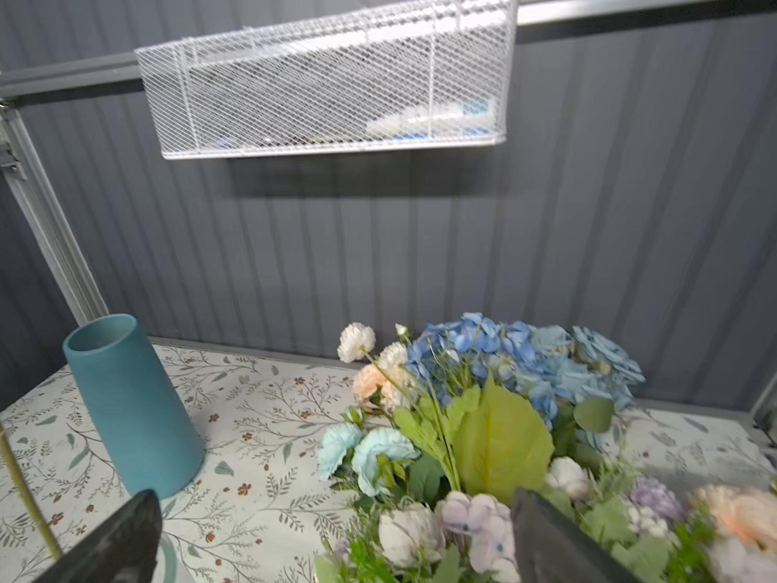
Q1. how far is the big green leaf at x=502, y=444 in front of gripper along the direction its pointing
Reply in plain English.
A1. About 19.0 centimetres, forward only.

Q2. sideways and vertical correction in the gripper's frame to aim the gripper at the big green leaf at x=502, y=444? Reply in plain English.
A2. You'd move 16.4 centimetres right and 18.1 centimetres down.

